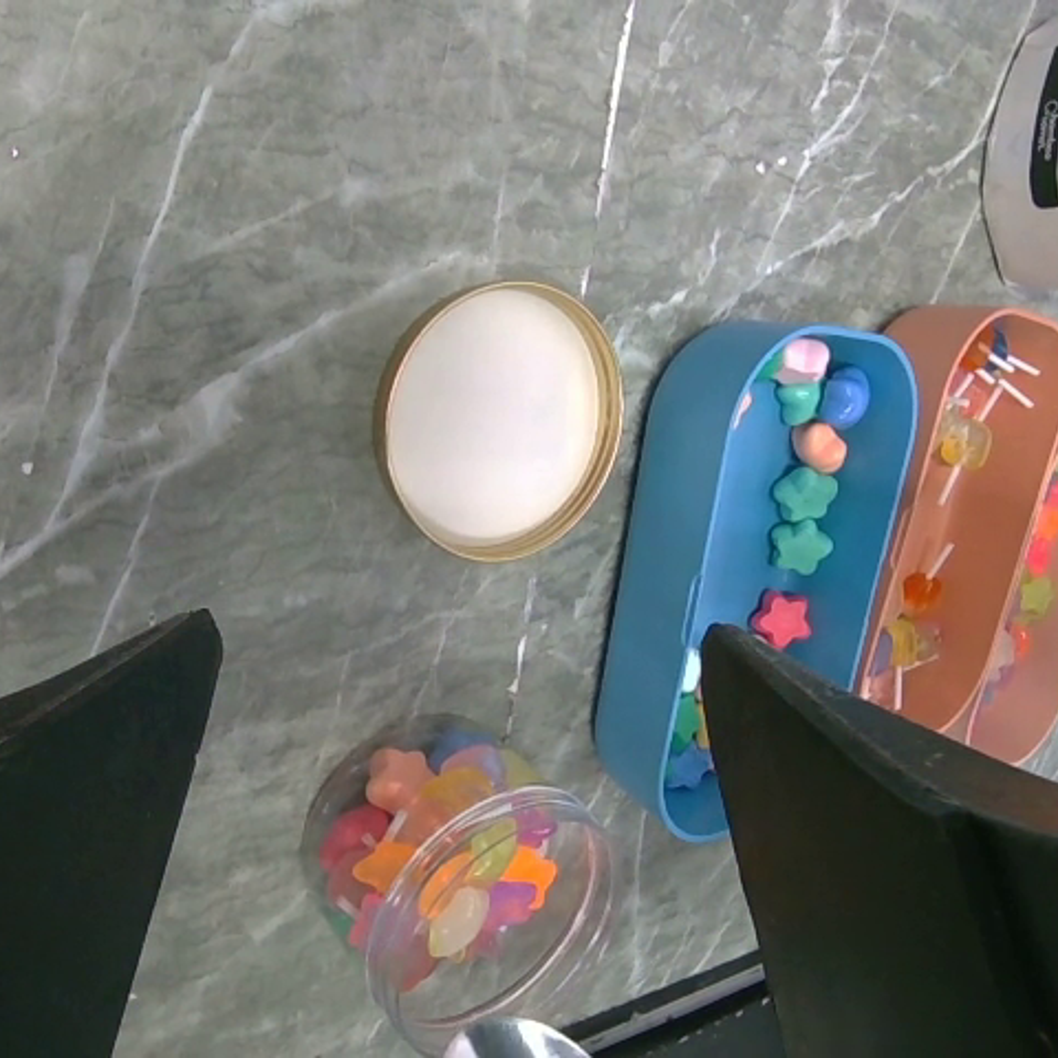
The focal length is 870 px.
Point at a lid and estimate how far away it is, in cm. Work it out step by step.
Pixel: (503, 391)
Edge pixels: (500, 283), (500, 558)
Span in pixels = 558 − 283 = 275 px
Physical span ≈ 8.6 cm
Depth = focal length × physical span / span in pixels = 870 × 8.6 / 275 = 27.2 cm
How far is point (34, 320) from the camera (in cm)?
19.6
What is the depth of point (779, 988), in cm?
10.8
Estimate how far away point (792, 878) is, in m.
0.103
